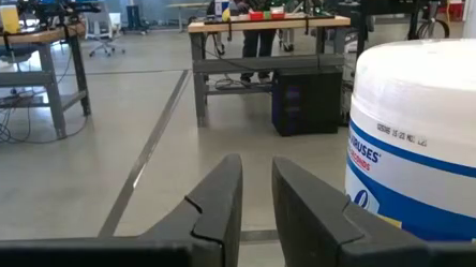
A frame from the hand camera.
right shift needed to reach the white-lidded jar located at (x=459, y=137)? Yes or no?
yes
